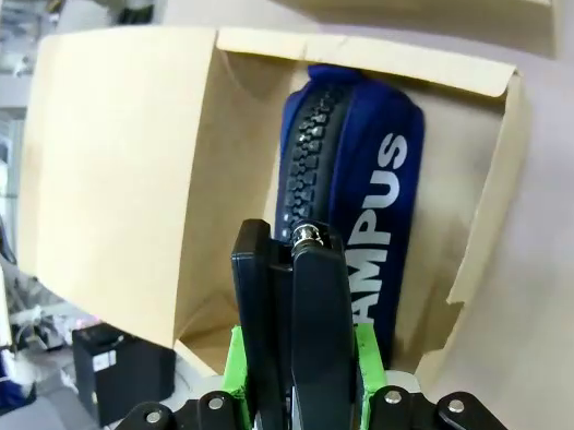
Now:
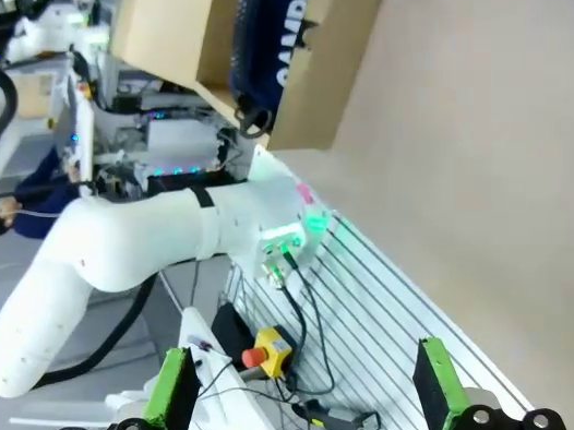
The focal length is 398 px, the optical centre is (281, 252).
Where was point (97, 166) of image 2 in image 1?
[15, 326]
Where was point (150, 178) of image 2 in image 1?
[73, 332]
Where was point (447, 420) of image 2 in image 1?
on the gripper
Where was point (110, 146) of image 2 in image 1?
[25, 299]
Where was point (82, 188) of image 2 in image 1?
[4, 353]
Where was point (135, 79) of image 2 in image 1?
hidden
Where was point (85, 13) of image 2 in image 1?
out of view
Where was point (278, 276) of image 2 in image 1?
out of view
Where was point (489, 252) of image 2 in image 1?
out of view
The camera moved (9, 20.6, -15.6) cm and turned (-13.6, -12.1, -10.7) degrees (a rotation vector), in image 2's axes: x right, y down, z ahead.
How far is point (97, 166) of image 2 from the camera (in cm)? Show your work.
Match in image 1: (15, 326)
Lens distortion: too large to triangulate
Depth ≈ 201.5 cm
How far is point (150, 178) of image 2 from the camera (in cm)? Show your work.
Match in image 1: (73, 332)
Lens distortion: too large to triangulate
Depth ≈ 206.9 cm
